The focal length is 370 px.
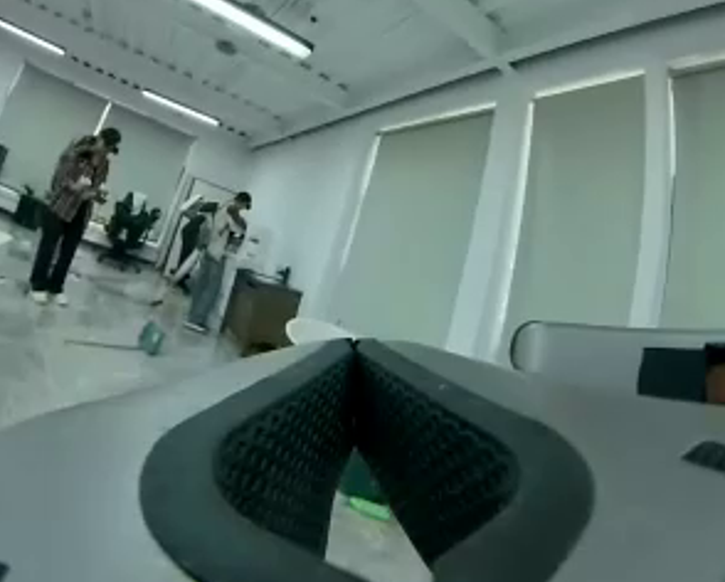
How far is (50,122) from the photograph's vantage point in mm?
4010

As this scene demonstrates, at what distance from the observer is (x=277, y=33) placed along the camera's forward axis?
2162 millimetres

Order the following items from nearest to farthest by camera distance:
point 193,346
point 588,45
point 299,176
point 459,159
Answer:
point 588,45, point 459,159, point 193,346, point 299,176

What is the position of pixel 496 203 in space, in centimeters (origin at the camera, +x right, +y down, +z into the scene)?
(87.6, -53.1, 230.3)

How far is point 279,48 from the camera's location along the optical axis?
3.008 meters

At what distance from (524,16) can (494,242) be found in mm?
1503

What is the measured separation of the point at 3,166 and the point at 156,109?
2535mm

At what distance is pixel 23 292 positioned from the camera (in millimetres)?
2677

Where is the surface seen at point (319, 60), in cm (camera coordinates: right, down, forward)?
(-41.5, -215.7, 304.2)

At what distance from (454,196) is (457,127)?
62.5 cm

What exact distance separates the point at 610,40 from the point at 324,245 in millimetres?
3065

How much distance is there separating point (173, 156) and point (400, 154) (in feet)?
12.094

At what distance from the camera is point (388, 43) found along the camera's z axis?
2.512 meters

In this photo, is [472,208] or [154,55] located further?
[154,55]

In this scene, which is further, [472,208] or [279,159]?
[279,159]

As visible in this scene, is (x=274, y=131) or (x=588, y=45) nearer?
(x=588, y=45)

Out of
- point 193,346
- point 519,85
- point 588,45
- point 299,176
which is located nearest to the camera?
point 588,45

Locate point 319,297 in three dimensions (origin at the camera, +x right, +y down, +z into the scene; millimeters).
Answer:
(-418, 67, 3720)

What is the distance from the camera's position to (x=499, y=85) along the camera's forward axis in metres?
2.392

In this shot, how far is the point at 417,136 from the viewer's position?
10.388 feet

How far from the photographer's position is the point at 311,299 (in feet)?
12.491

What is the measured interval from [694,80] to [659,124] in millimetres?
374

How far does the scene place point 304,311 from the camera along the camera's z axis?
386.6 cm
